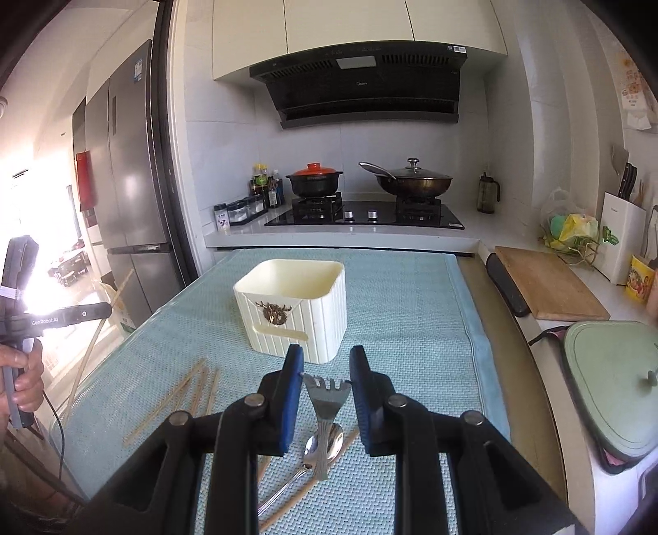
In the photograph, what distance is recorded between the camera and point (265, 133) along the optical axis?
3.959 feet

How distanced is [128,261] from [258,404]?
1.546m

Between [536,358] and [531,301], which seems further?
[531,301]

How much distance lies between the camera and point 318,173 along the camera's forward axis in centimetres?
94.1

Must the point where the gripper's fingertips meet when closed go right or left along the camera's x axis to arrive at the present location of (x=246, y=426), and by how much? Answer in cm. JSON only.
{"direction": "left", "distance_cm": 2.4}

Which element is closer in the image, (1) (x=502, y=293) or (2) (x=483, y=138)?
(1) (x=502, y=293)

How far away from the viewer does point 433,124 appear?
0.968 m

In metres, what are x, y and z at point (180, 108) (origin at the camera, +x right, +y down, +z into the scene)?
(-0.547, -0.667, 0.666)

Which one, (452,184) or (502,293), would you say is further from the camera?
(452,184)

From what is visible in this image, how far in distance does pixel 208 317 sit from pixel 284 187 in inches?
39.40

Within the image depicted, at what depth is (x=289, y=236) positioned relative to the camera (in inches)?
32.98

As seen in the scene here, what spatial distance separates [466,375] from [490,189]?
0.979m

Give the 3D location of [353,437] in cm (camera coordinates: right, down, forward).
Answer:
(3.5, 18.8, 27.0)

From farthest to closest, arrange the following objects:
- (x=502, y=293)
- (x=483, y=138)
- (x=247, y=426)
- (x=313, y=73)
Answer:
(x=483, y=138) > (x=313, y=73) > (x=502, y=293) > (x=247, y=426)

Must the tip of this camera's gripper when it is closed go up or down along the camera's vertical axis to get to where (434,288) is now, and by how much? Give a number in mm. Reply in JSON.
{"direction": "up", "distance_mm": 29}

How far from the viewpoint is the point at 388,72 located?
0.754 meters

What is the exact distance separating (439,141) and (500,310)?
3.126 ft

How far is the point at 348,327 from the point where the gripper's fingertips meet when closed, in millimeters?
344

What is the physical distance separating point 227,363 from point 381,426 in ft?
1.294

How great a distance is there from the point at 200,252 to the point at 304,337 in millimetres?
765

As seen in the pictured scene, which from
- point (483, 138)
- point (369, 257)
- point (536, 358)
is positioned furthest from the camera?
point (483, 138)

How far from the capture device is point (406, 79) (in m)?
0.764

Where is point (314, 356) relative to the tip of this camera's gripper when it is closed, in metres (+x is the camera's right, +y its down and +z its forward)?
(-0.018, 0.073, 0.251)

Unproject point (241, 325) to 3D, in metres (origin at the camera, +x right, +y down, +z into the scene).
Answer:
(-0.172, 0.083, 0.497)

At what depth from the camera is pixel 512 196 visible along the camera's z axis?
0.752m

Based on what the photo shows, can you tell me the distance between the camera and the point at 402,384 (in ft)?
1.101

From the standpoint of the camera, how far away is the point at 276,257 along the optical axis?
801 millimetres
